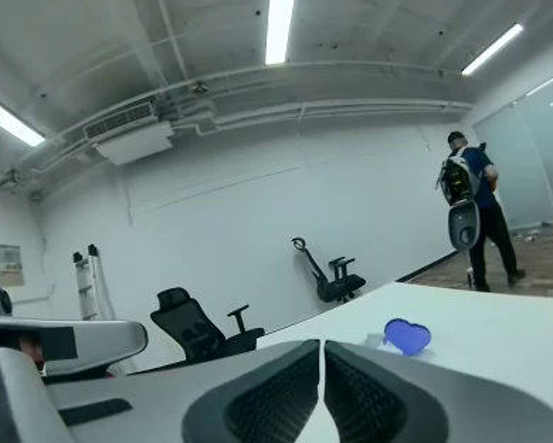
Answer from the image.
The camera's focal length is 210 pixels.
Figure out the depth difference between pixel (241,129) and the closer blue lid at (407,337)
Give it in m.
2.84
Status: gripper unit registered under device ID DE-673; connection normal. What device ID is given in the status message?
DE-673
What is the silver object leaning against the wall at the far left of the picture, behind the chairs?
It appears to be a ladder.
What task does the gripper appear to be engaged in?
Approaching a heart-shaped object on a table.
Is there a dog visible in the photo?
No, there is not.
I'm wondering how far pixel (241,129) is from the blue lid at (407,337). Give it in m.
3.34
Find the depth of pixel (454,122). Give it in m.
3.49
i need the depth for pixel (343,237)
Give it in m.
2.87
